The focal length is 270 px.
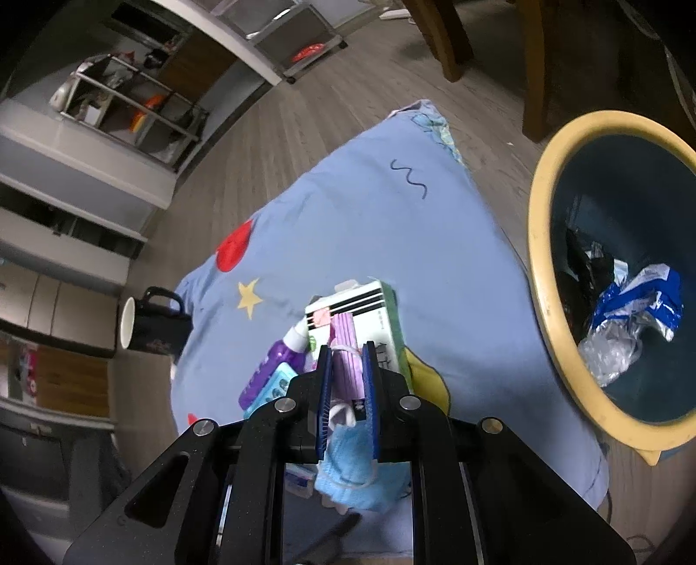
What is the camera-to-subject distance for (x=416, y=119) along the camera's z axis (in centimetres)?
26.0

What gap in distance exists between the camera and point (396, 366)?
17.4cm

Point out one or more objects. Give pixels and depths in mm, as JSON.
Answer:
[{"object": "yellow-rimmed bin", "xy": [540, 244], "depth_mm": 133}]

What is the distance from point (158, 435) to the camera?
3.376 ft

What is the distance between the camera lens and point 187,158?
64.32 inches

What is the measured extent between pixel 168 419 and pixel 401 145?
142.6 cm

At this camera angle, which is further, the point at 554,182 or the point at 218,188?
the point at 218,188

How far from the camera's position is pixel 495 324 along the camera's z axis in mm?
161

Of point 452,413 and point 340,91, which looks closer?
point 452,413

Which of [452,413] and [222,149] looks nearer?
[452,413]

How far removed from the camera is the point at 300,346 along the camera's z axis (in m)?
0.233

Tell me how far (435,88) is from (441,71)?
87 millimetres

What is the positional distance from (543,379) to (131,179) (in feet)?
6.964

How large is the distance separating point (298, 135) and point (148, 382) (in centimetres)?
151.8

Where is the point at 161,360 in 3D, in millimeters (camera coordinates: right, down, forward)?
(-952, 370, 1077)

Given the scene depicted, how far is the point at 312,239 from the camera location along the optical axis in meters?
0.275

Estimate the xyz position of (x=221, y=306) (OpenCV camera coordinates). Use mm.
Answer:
(-176, 26, 338)

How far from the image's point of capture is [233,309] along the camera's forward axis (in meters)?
0.323
